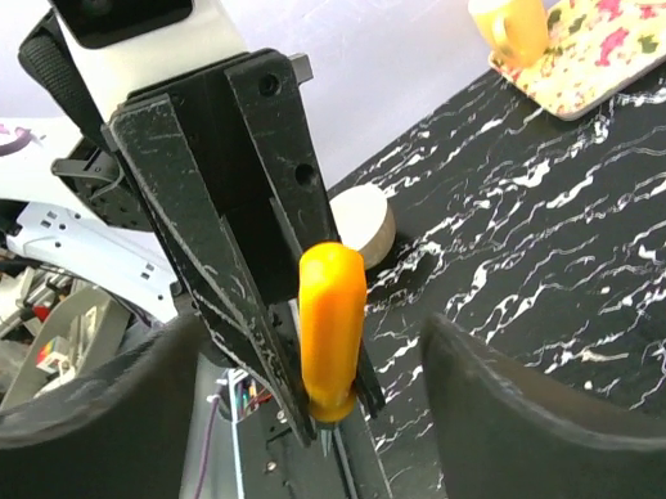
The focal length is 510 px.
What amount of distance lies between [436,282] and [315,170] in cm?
41.2

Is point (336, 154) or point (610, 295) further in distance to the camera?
point (336, 154)

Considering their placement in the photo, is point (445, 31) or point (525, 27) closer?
point (525, 27)

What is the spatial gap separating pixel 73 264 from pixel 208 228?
1.244 feet

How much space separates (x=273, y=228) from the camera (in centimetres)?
20.7

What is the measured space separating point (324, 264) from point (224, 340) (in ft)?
0.356

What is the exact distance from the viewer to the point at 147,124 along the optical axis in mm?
160

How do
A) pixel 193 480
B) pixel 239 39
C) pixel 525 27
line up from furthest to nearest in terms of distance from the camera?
pixel 525 27, pixel 193 480, pixel 239 39

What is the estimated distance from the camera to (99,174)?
0.302 meters

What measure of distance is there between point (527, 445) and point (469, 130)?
653 mm

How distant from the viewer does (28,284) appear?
121.3cm

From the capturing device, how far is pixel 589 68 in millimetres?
618

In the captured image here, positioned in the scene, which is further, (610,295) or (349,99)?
(349,99)

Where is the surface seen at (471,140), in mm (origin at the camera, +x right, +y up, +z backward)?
(182, 143, -674)

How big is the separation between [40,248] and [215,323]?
0.347 meters

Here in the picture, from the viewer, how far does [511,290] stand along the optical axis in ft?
1.659

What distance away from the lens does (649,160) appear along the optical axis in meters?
0.502

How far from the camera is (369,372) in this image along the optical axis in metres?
0.157

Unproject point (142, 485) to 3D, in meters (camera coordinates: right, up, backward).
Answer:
(-0.038, -0.047, -0.098)

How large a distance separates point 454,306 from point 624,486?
1.583 ft

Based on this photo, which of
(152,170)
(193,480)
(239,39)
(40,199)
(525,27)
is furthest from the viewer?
(525,27)

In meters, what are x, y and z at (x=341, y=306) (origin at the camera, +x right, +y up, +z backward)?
(0.002, -0.013, -0.115)

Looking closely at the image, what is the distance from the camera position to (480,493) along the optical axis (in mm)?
106
